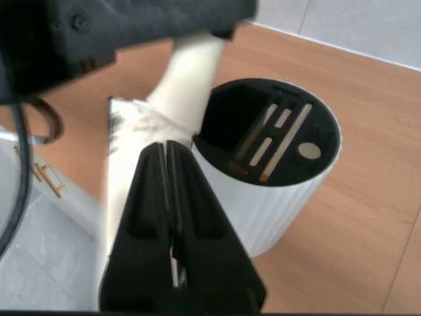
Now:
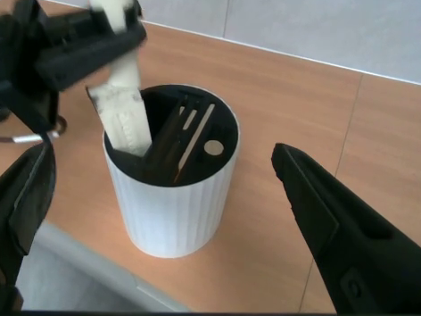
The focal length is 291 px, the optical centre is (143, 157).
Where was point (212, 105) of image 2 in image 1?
[309, 105]
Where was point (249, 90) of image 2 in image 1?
[324, 93]
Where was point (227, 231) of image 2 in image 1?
[293, 241]
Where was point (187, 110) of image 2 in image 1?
[280, 107]
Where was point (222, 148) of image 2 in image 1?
[319, 153]
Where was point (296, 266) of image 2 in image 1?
[373, 290]
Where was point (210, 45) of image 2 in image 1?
[282, 41]
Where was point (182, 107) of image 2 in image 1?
[274, 104]
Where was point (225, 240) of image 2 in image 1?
[291, 250]
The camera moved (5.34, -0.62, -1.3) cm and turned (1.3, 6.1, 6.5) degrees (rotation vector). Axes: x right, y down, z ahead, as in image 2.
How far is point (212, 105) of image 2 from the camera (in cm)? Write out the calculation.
In image 1: (309, 105)
Lens distortion: small
Corrected for the turn = (309, 105) rotated by (-1.3, -6.1, -6.5) degrees = (264, 99)
Disparity in x = 264 - 212 = 52 px
Pixels from centre = 264 - 143 = 121 px
Depth = (focal length × move right - pixels from centre × move ahead) / disparity = (291 × 5.34 - 121 × (-1.3)) / 52 = (1553.94 - (-157.3)) / 52 = 1711.24 / 52 = 32.9 cm
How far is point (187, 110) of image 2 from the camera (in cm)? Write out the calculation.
In image 1: (280, 107)
Lens distortion: small
Corrected for the turn = (280, 107) rotated by (-1.3, -6.1, -6.5) degrees = (238, 103)
Disparity in x = 238 - 187 = 51 px
Pixels from centre = 238 - 143 = 95 px
Depth = (focal length × move right - pixels from centre × move ahead) / disparity = (291 × 5.34 - 95 × (-1.3)) / 51 = (1553.94 - (-123.5)) / 51 = 1677.44 / 51 = 32.9 cm
